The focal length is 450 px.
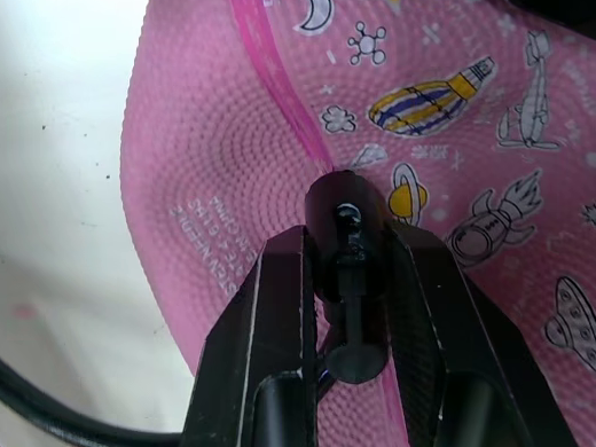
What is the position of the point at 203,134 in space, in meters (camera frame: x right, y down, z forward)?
(-0.021, -0.020, 0.098)

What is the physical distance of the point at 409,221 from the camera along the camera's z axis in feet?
0.342

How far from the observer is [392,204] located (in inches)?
4.07

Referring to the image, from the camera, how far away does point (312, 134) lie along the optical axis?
98mm

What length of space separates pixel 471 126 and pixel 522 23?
2.1cm

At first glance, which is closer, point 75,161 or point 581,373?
point 581,373

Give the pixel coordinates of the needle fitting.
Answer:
(344, 237)

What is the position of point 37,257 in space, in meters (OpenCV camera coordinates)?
(-0.089, 0.011, 0.154)

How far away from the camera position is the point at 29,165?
14.9 cm

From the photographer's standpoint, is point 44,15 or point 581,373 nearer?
point 581,373

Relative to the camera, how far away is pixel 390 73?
0.088 meters

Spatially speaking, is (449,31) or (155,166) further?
(155,166)

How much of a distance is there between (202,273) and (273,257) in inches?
1.49

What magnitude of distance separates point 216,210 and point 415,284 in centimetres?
5.3

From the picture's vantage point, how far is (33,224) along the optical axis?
15.2 cm

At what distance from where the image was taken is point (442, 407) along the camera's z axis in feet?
0.204

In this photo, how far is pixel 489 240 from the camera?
100 mm

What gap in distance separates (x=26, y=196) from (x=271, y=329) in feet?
0.404
